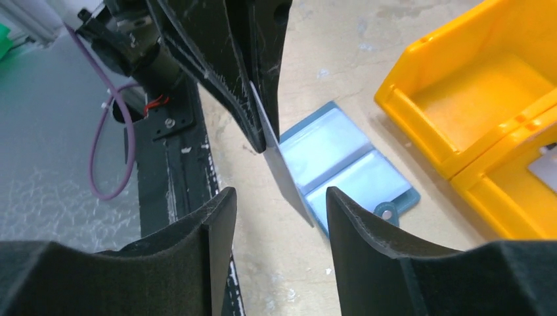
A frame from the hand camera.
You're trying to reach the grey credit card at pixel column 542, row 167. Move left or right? right
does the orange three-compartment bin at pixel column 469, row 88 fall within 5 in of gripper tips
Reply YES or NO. NO
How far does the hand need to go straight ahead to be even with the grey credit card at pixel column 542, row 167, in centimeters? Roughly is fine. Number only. 8
